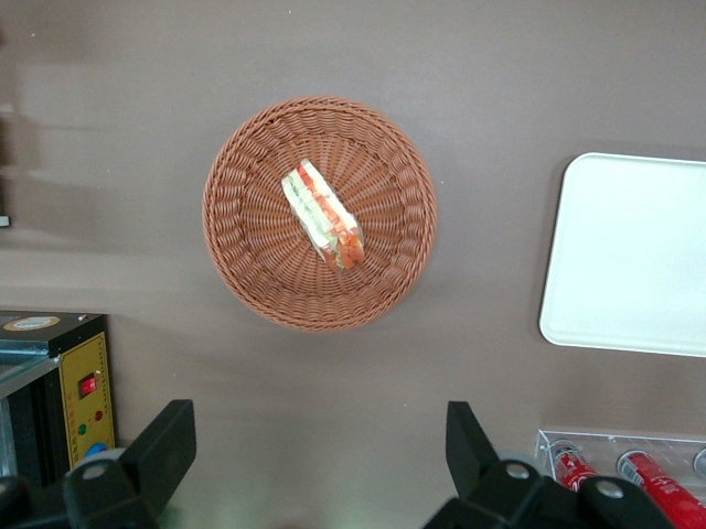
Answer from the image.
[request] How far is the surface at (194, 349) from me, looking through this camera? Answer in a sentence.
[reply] From where the picture was taken, the surface at (194, 349) is about 63.4 cm away.
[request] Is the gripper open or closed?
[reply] It is open
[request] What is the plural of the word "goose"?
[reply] Geese
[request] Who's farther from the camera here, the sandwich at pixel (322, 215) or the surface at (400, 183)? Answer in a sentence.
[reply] Between the surface at (400, 183) and the sandwich at pixel (322, 215), the one that lies farther from the camera is the surface at (400, 183).
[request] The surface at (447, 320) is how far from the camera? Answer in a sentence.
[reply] The camera sees the surface at (447, 320) at a depth of 61.4 cm.
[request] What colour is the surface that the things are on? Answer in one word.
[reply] Grey
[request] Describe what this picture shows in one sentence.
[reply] A robot gripper is above a grey surface with a wrapped sandwich in a round wicker basket, a pale tray to the right, red cans in a clear holder, and a black and yellow machine on the left.
